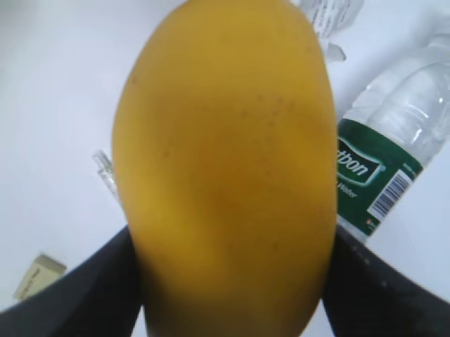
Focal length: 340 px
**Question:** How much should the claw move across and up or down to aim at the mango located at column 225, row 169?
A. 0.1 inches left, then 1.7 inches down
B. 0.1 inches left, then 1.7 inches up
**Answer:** B

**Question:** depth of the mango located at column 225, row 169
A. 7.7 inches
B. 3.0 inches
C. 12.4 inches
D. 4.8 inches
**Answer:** B

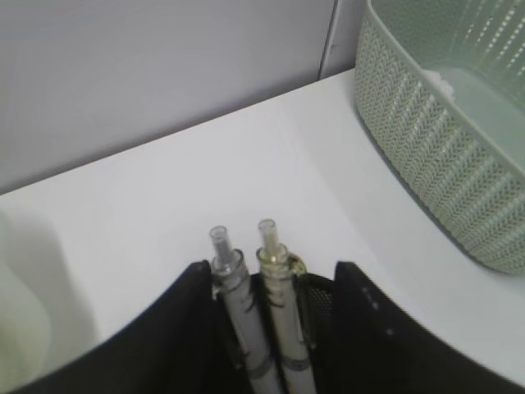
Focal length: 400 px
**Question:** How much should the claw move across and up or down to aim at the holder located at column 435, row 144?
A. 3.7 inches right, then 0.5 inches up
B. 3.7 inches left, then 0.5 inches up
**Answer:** A

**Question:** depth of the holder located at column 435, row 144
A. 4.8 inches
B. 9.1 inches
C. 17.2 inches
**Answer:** B

